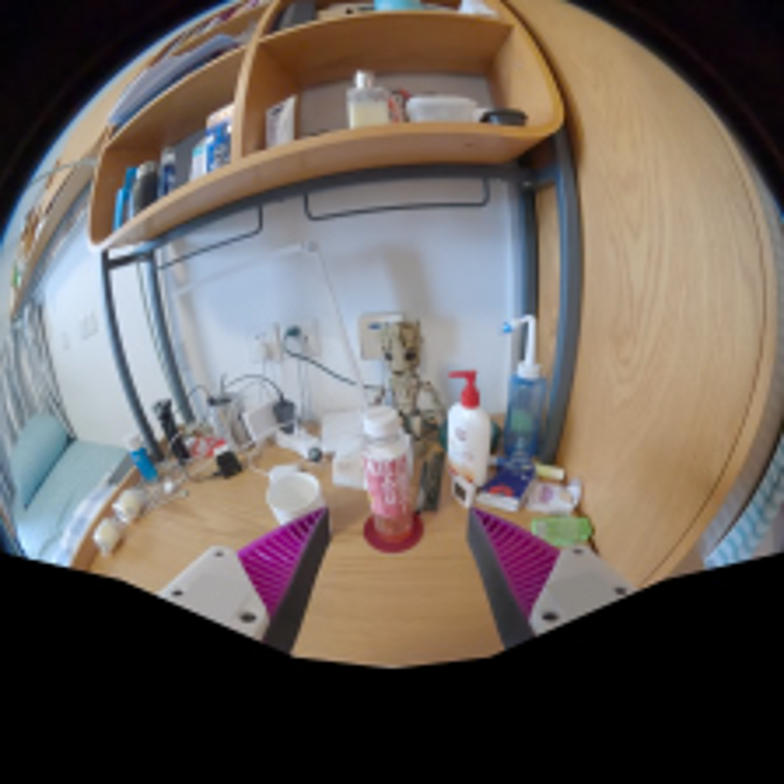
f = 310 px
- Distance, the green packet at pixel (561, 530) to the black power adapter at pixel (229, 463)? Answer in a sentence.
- The green packet at pixel (561, 530) and the black power adapter at pixel (229, 463) are 588 mm apart.
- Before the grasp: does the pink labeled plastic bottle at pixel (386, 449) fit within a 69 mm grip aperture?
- Yes.
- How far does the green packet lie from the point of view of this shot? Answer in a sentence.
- In this image, the depth of the green packet is roughly 347 mm.
